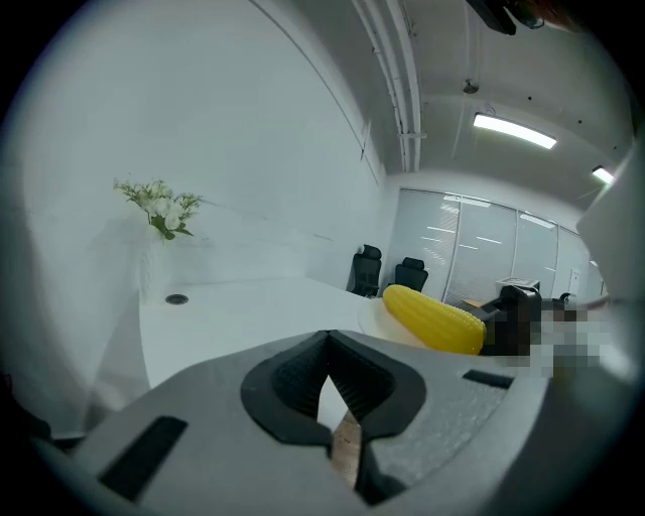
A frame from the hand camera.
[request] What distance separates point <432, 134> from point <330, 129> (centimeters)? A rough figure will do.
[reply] 288 centimeters
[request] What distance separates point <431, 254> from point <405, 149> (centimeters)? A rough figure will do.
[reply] 179 centimeters
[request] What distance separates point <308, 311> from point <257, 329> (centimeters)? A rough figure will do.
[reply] 23 centimeters
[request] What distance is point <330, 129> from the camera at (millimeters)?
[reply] 950 millimeters
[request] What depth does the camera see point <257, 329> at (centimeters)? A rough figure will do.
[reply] 37 centimeters
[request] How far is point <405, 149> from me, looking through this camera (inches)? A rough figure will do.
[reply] 75 inches
